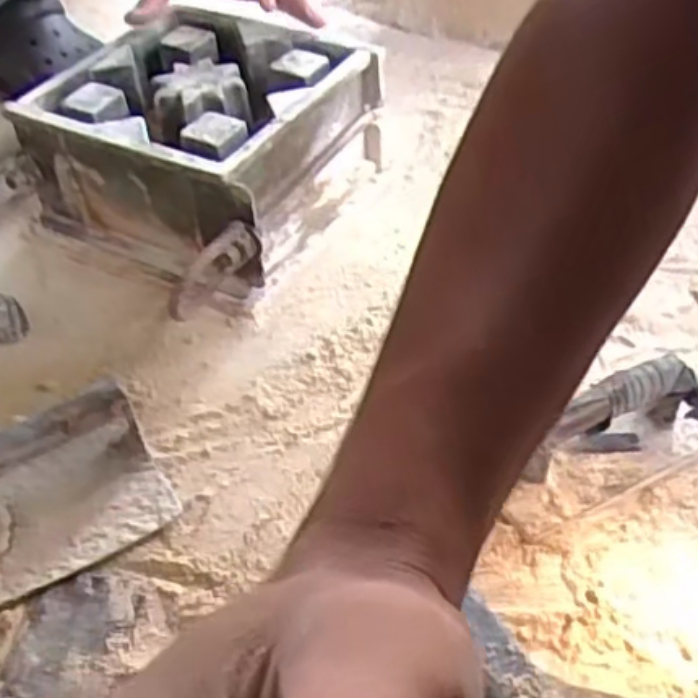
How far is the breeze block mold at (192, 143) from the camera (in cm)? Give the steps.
Edge pixels: (3, 108), (381, 108)
Real span ≈ 32.6 cm
Apparent span = 381 − 3 = 378 px
Focal length ≈ 910 px
Distance from the camera = focal length × real span ÷ apparent span = 910 × 32.6 ÷ 378 = 78.5 cm
